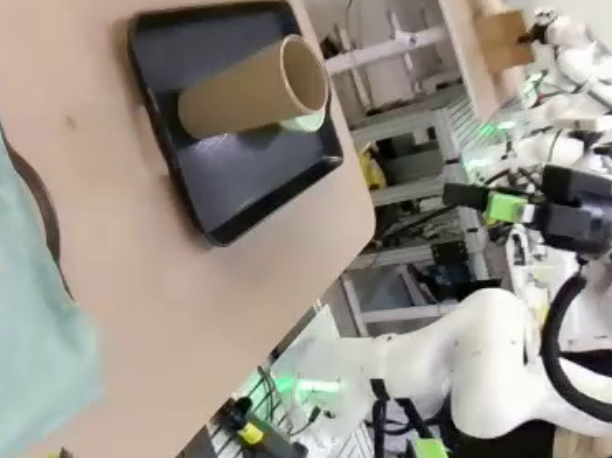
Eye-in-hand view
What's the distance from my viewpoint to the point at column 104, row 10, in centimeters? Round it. The camera is 61 centimeters from the point at column 104, row 10.
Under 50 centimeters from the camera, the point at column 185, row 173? No.
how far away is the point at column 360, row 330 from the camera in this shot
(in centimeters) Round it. Around 276 centimeters.
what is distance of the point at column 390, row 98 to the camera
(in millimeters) 3697 millimeters, roughly.
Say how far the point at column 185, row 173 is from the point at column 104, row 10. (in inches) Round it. ~8 inches
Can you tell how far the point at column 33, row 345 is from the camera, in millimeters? It's 464 millimeters away.
